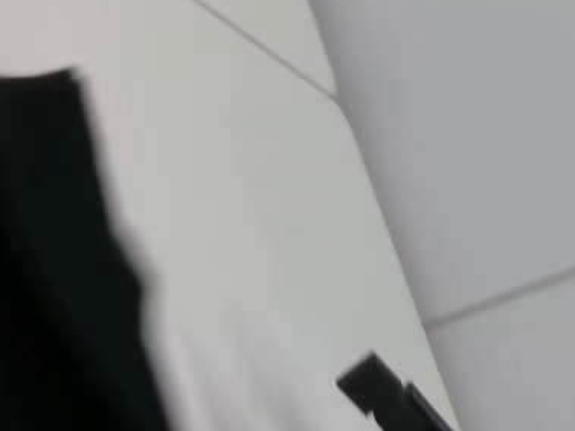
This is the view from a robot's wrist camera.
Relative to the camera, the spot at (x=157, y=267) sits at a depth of 0.361 m.
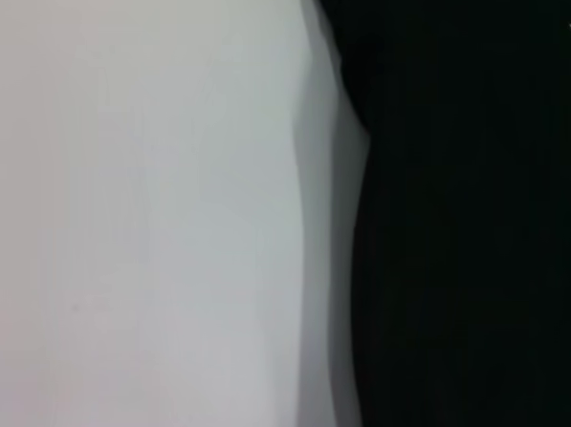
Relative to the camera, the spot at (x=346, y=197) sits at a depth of 0.225 m.
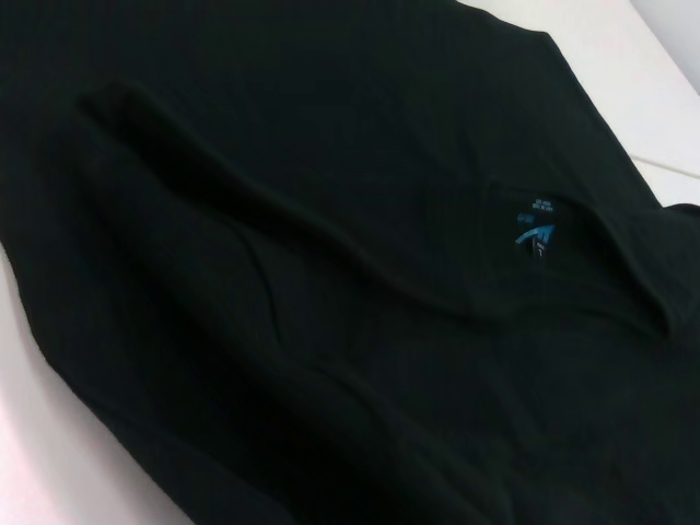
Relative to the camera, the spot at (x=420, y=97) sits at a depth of 0.409 m.
